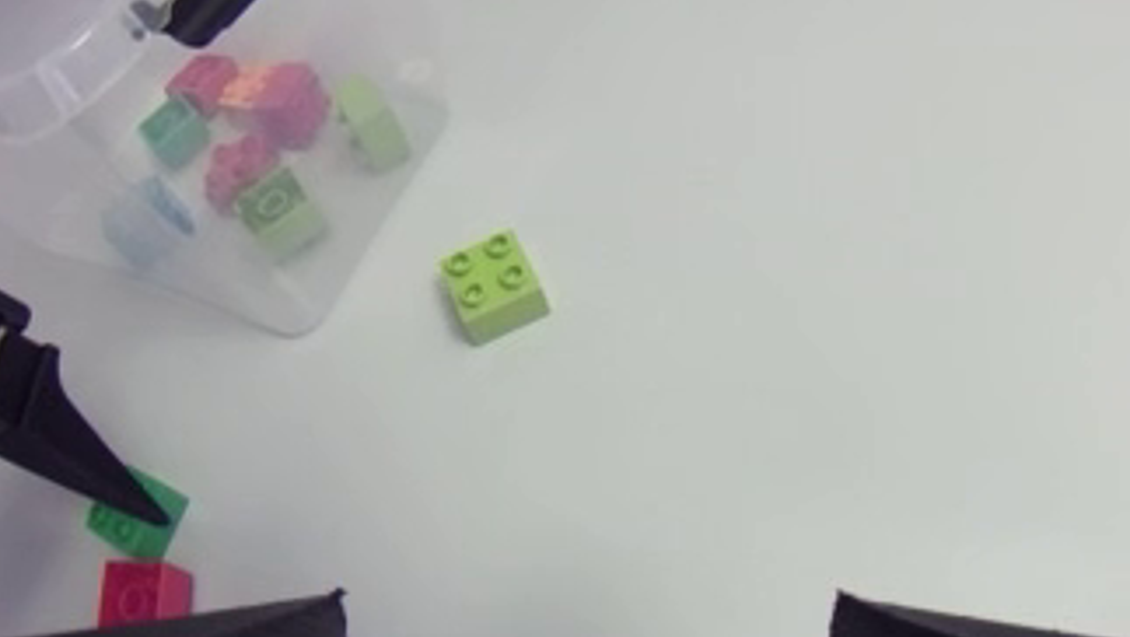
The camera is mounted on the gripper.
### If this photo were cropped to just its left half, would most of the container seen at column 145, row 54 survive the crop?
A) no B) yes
B

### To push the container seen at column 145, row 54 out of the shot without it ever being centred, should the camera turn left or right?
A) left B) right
B

